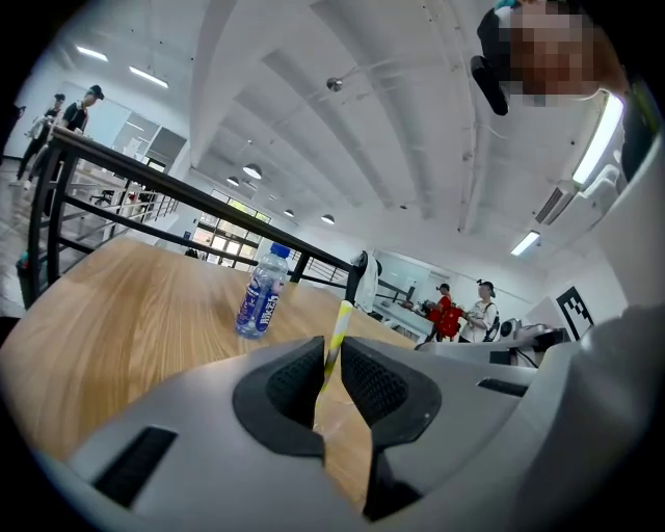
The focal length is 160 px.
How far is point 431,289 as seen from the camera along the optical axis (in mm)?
4638

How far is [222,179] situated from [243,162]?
1109 millimetres

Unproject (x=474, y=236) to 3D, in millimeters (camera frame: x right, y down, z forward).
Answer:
(4421, -856, 3960)

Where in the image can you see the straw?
[339, 325]

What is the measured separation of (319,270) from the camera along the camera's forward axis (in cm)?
674.9

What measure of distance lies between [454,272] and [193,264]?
18.368 feet

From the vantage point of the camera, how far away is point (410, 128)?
222.7 centimetres

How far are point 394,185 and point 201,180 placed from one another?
7383 millimetres

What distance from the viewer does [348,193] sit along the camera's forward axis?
5.737 metres

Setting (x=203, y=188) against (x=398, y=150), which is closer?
(x=398, y=150)

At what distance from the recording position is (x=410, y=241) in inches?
198.51

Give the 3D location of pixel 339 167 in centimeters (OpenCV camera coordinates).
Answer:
(15.8, -304.9, 454.8)

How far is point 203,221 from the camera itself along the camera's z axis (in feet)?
19.200

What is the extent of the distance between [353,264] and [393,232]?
183.65 inches

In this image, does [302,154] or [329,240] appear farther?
[329,240]

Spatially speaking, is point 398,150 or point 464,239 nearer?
point 398,150

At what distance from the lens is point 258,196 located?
6.499 meters

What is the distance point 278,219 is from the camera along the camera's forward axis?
303.41 inches
